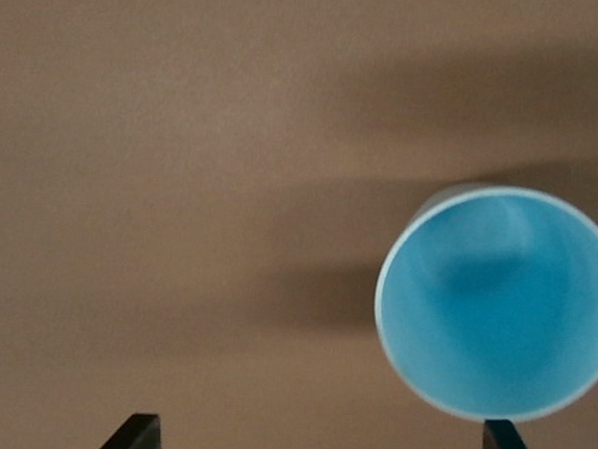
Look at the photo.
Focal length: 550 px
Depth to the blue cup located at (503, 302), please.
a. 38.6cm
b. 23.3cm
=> b. 23.3cm
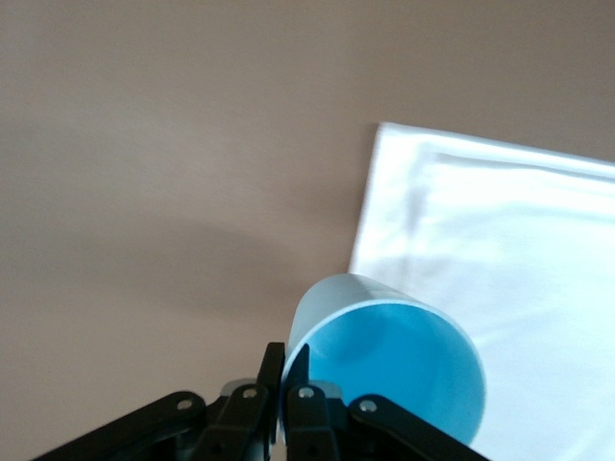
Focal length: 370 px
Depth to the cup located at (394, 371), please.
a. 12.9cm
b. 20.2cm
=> b. 20.2cm
